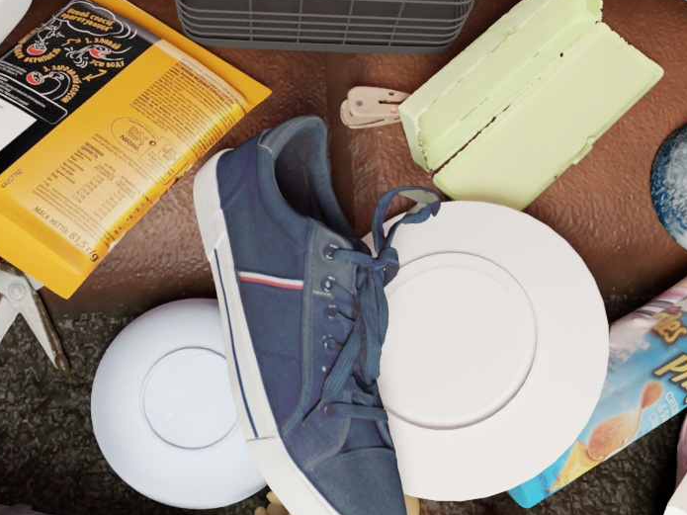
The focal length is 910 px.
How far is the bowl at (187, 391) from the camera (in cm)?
60.5
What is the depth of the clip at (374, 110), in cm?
65.8
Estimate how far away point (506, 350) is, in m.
0.603
